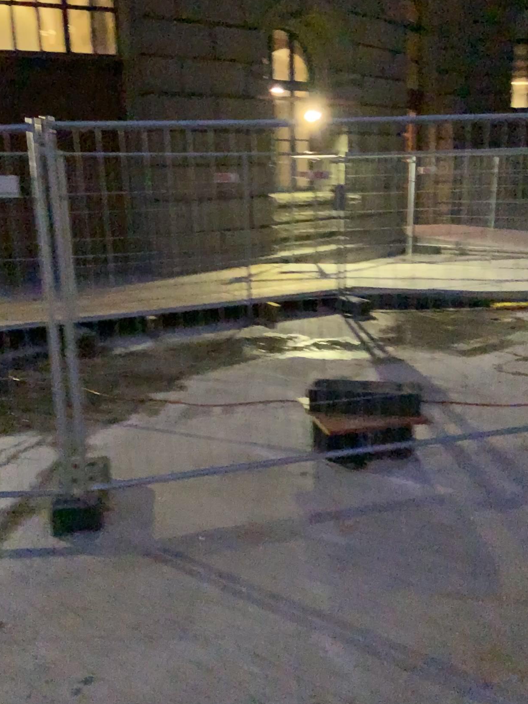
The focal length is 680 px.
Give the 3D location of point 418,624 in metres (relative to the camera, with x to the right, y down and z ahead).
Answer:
(0.57, 1.01, 2.57)

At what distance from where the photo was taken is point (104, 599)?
2.81 meters

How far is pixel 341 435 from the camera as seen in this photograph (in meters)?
4.01

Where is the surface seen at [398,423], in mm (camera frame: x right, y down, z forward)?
(785, 416, 3992)

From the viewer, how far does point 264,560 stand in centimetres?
303

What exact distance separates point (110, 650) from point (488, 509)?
1.97 m

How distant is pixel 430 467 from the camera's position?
3934 millimetres

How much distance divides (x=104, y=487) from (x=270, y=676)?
5.85 feet

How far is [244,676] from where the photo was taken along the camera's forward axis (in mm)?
2330

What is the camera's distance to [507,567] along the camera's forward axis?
9.73 ft

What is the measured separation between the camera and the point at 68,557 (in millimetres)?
3134

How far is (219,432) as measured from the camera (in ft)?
14.7

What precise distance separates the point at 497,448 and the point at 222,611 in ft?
7.39

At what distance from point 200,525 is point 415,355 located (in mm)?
1481

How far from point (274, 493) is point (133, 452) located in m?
1.04

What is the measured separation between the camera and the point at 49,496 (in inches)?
146

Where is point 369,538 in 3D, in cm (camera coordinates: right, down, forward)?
(49, 87, 320)
